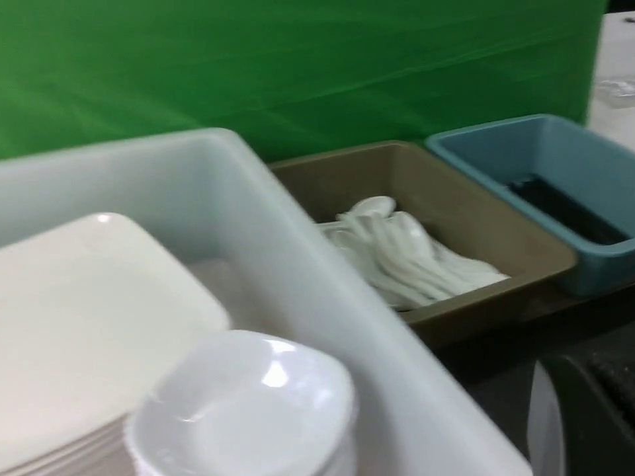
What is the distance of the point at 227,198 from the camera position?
633mm

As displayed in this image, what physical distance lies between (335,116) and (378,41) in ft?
0.32

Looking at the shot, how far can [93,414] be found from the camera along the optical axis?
0.42 metres

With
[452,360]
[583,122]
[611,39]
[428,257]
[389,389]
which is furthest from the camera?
[611,39]

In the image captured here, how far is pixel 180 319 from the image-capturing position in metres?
0.49

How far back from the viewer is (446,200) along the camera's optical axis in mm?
703

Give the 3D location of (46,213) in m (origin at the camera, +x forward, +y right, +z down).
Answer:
(0.601, -0.261, -0.023)

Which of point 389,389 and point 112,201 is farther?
point 112,201

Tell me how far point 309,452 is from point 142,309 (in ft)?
0.73

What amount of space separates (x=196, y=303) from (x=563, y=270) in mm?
325

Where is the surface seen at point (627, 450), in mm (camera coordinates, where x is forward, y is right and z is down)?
(84, 45, 31)

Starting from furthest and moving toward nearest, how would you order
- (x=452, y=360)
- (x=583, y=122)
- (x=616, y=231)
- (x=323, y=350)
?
(x=583, y=122) > (x=616, y=231) > (x=452, y=360) > (x=323, y=350)

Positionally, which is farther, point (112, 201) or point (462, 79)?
point (462, 79)

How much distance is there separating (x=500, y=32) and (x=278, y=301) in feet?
1.50

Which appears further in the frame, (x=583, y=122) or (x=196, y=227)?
(x=583, y=122)

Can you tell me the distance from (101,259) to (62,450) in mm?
214

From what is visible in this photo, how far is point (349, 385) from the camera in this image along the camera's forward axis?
38.1 centimetres

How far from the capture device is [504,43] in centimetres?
75.3

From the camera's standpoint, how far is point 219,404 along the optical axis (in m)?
0.41

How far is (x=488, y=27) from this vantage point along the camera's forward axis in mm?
732

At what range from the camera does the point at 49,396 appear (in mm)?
436

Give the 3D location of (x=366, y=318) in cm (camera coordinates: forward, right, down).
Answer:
(39.8, 3.3, 5.4)

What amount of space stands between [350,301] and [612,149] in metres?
0.54
